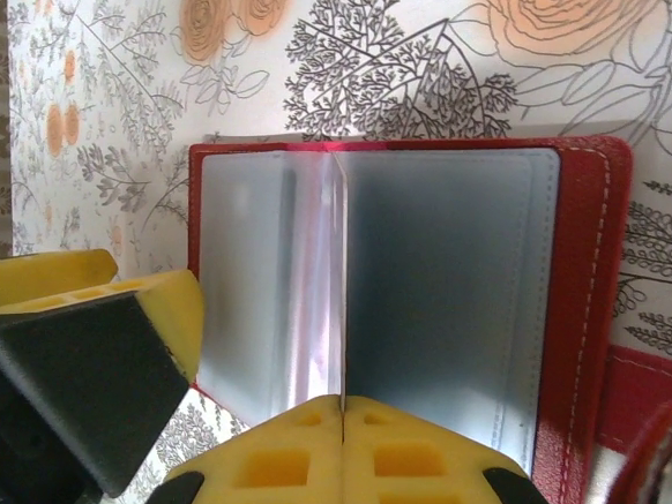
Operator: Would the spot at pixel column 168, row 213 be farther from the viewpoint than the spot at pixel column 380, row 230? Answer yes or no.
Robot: yes
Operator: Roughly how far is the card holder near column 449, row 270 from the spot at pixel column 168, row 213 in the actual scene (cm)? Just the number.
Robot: 15.5
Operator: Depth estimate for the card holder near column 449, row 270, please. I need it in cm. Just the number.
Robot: 11.0
